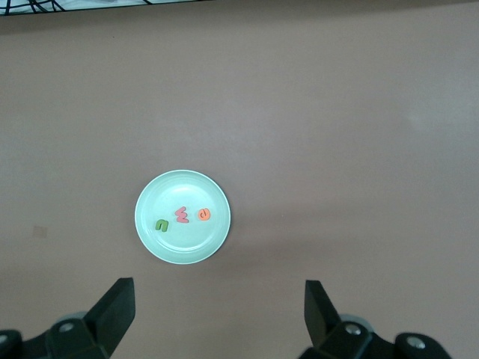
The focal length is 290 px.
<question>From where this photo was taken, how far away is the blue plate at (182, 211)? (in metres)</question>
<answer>0.621</answer>
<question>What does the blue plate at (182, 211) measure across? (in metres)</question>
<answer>0.198</answer>
